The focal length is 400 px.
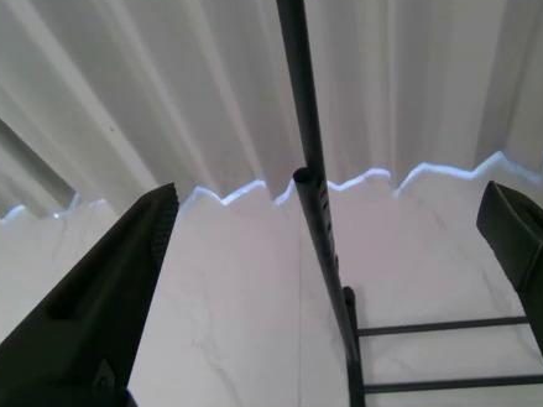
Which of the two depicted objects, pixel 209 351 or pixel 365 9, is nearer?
pixel 365 9

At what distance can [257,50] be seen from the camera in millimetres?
993

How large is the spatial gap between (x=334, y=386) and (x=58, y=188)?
1.166m

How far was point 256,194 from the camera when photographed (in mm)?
1371

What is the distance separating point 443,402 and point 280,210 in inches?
28.09

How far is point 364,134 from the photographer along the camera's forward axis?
47.04 inches

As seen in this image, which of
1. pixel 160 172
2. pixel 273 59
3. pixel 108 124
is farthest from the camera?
pixel 160 172

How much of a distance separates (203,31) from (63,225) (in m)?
0.929

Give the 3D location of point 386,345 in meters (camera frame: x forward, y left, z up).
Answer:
(1.006, -0.294, -0.364)

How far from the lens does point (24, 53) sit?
1.008 metres

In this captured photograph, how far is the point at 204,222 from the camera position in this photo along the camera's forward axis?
53.49 inches

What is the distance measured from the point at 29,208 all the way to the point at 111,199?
341mm

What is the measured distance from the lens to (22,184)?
143.0 cm

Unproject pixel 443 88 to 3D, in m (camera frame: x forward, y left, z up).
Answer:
(1.038, -0.455, 0.305)

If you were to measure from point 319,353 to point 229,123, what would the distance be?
27.17 inches

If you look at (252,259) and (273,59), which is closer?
(273,59)

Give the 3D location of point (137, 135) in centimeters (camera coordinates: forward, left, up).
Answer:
(120.2, 38.8, 19.9)

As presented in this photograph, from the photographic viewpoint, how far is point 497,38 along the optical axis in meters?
0.898

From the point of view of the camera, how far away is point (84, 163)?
4.243 ft

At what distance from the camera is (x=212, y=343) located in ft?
3.654

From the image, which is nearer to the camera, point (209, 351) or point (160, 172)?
point (209, 351)

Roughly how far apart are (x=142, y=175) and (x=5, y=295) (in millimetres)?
604

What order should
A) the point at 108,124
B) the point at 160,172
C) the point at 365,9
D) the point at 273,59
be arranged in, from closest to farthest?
the point at 365,9
the point at 273,59
the point at 108,124
the point at 160,172
